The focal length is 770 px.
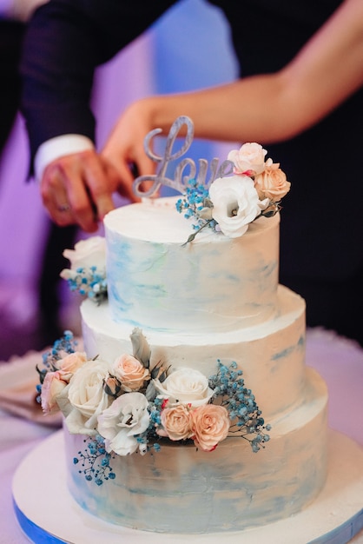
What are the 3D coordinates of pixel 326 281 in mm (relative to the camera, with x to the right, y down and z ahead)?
(749, 52, 3986)

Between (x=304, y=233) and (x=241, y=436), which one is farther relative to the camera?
(x=304, y=233)

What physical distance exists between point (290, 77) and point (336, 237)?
0.81 metres

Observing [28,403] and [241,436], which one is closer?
[241,436]

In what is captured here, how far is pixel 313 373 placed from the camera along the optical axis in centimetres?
266

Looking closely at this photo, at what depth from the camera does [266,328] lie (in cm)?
227

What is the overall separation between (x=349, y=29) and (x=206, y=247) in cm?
182

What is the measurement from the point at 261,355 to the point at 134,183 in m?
0.75

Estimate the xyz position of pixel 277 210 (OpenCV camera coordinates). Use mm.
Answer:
(275, -175, 2201)

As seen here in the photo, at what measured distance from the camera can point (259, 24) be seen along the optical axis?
12.2 feet

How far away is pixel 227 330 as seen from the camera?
223 cm

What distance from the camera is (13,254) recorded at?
4473 mm

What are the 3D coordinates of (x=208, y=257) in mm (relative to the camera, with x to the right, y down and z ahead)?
(77, -40, 2162)

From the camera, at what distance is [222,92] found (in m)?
3.84

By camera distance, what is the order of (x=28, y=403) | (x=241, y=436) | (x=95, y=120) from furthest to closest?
(x=95, y=120)
(x=28, y=403)
(x=241, y=436)

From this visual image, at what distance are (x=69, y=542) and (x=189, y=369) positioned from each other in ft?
2.04

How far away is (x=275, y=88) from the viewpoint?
12.2 ft

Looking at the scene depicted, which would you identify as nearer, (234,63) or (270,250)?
(270,250)

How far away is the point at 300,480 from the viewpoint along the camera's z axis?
7.65 feet

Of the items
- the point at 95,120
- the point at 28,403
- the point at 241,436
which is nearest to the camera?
the point at 241,436

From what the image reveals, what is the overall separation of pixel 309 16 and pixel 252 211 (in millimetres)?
1902

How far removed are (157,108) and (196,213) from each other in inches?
72.6

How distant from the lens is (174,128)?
2.42 meters
